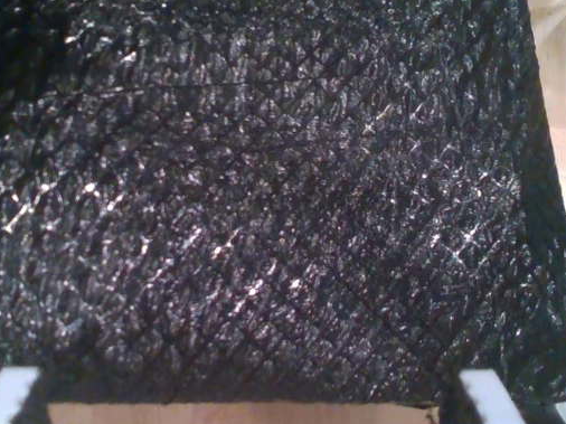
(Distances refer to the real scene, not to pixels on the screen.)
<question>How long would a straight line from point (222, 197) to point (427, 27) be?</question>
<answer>11.3 cm</answer>
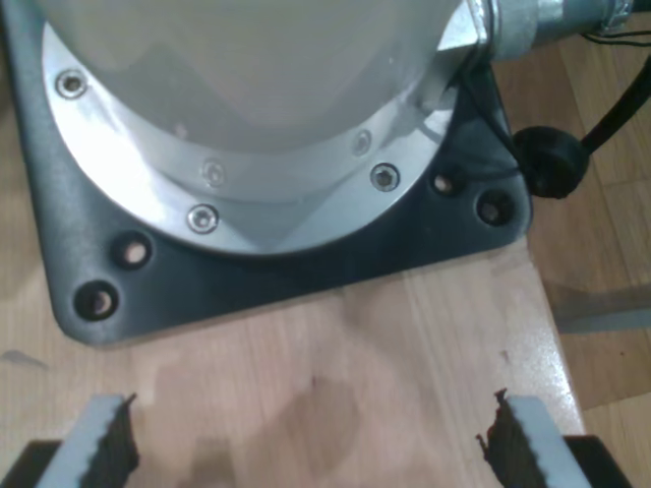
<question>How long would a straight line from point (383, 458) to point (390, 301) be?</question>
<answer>4.7 cm</answer>
